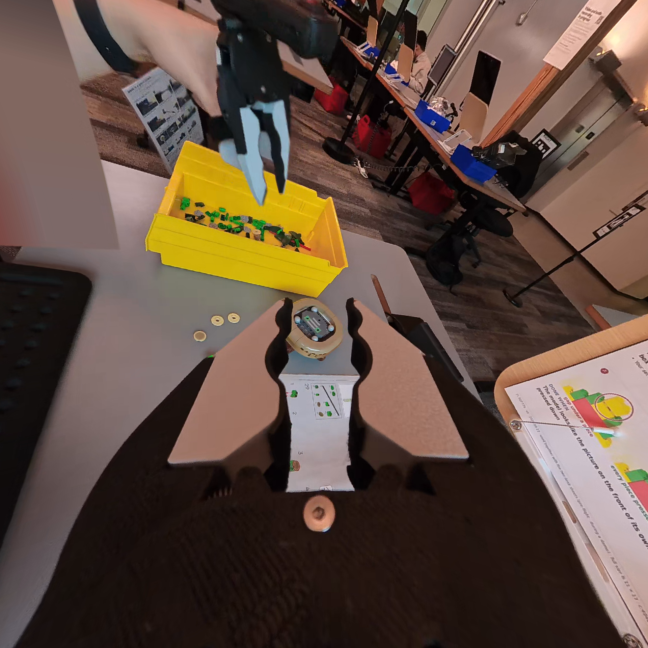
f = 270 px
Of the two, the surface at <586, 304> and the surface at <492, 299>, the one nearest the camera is the surface at <492, 299>.
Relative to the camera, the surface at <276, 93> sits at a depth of 11.9 inches.
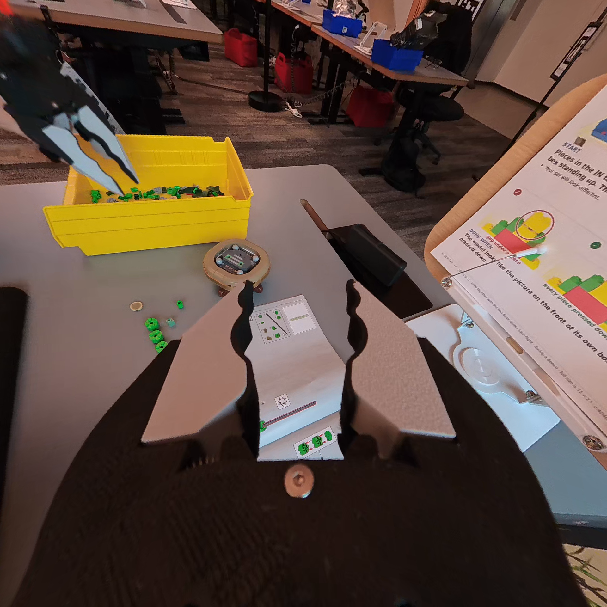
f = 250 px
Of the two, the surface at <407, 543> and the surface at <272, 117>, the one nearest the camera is the surface at <407, 543>.
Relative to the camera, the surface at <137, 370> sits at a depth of 13.0 inches.
